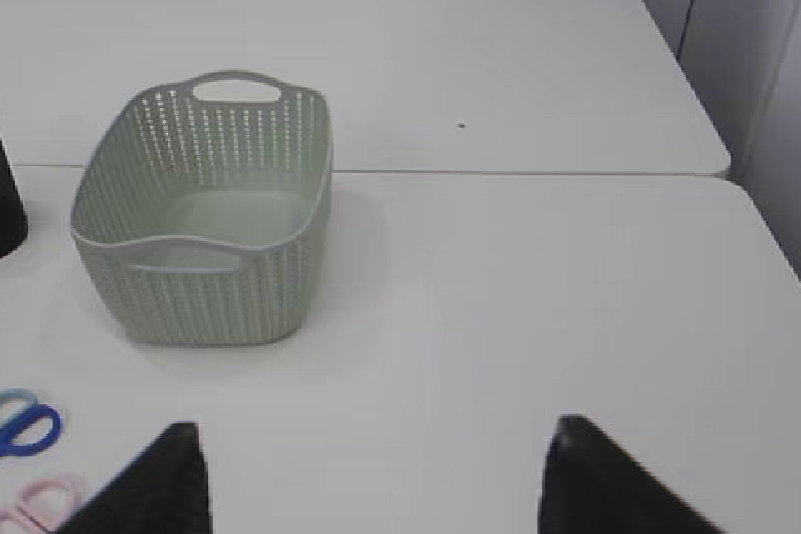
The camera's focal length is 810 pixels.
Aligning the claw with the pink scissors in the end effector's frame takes 17.2 cm to the left and 22.7 cm down.
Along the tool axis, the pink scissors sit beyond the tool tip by 26.2 cm.
